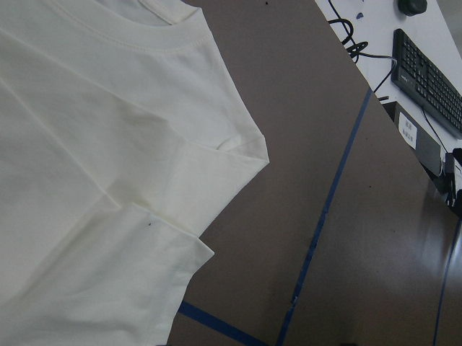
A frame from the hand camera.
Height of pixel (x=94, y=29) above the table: 0 inches.
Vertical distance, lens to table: 10 inches.
